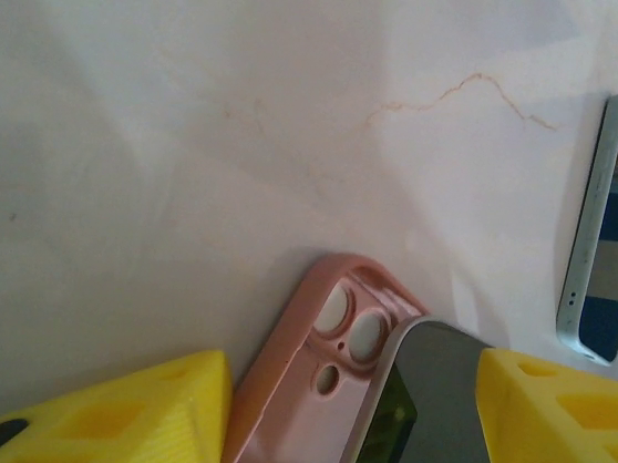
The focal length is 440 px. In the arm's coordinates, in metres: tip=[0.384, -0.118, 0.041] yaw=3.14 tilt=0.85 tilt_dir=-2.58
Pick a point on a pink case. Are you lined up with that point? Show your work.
Pink case: pixel (290, 427)
Where the gripper would land if lowered vertically: (300, 350)
Error right in the picture ≈ 0.001 m
Error up in the picture ≈ -0.022 m
Picture right, in the arm's axes = (cos(yaw), sin(yaw)) = (cos(3.14), sin(3.14)) = (-1.000, 0.002)
Picture up, in the arm's axes = (-sin(yaw), cos(yaw)) = (-0.002, -1.000)
Move = error right × picture right + error up × picture up = 0.001 × (-1.000, 0.002) + (-0.022) × (-0.002, -1.000) = (-0.001, 0.022) m
Target = tip + move = (0.384, -0.118) + (-0.001, 0.022) = (0.383, -0.096) m
Length of the move = √((-0.001)² + 0.022²) = 0.022 m
Lined up (within 0.02 m)? 0.022 ≥ 0.02, so no
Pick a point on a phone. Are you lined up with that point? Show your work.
Phone: pixel (595, 298)
Where the gripper would land if lowered vertically: (300, 350)
Error right in the picture ≈ 0.186 m
Error up in the picture ≈ -0.018 m (as if seen from straight overhead; perspective puts the point's pixel above the landing spot)
Picture right, in the arm's axes = (cos(yaw), sin(yaw)) = (cos(3.14), sin(3.14)) = (-1.000, 0.002)
Picture up, in the arm's axes = (-sin(yaw), cos(yaw)) = (-0.002, -1.000)
Move = error right × picture right + error up × picture up = 0.186 × (-1.000, 0.002) + (-0.018) × (-0.002, -1.000) = (-0.186, 0.018) m
Target = tip + move = (0.384, -0.118) + (-0.186, 0.018) = (0.198, -0.100) m
Length of the move = √((-0.186)² + 0.018²) = 0.187 m
Lined up (within 0.02 m)? 0.187 ≥ 0.02, so no
